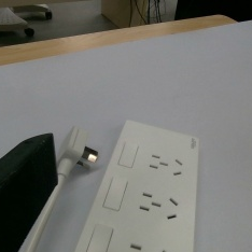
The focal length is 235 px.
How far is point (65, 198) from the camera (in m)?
0.217
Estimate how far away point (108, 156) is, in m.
0.256
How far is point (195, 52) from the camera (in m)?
0.453
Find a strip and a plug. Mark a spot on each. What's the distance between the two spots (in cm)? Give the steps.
Strip: at (146, 198), depth ≈ 20.0 cm
Plug: at (80, 147), depth ≈ 21.9 cm
Gap in the image plane ≈ 7.4 cm
Depth gap = 21.9 − 20.0 = 1.9 cm
Total distance = √(gap in the image plane² + depth gap²) = √(7.4² + 1.9²) = 7.6 cm
